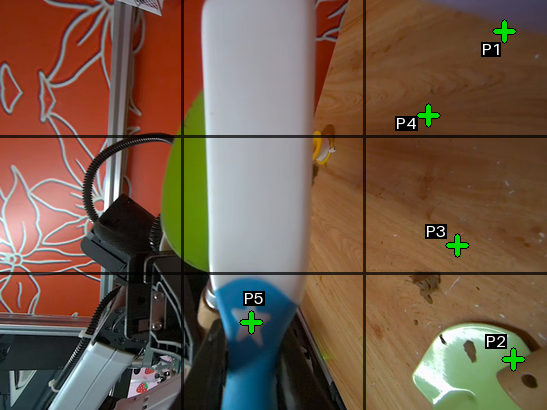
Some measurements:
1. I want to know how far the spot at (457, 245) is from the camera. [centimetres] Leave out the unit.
23.1
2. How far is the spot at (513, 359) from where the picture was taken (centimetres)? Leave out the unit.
18.5
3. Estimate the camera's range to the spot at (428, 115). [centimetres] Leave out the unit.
27.8
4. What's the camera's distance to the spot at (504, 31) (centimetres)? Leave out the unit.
22.3
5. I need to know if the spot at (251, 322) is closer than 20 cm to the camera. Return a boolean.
True
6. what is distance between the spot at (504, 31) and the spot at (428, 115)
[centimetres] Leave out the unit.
7.9
